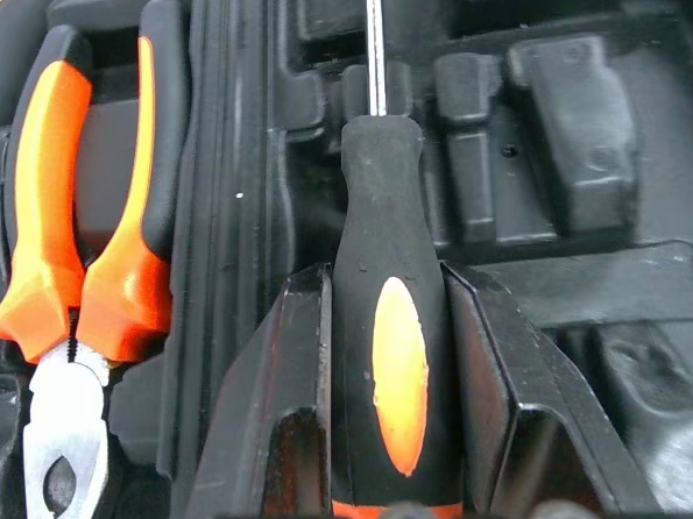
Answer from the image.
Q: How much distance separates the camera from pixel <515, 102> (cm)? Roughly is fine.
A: 11 cm
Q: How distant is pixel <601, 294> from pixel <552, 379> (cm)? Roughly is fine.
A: 5 cm
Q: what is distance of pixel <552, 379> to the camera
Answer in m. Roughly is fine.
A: 0.06 m
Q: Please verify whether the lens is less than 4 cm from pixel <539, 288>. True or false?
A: false
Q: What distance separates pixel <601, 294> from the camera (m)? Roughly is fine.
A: 0.10 m
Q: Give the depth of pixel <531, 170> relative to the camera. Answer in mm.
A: 105 mm
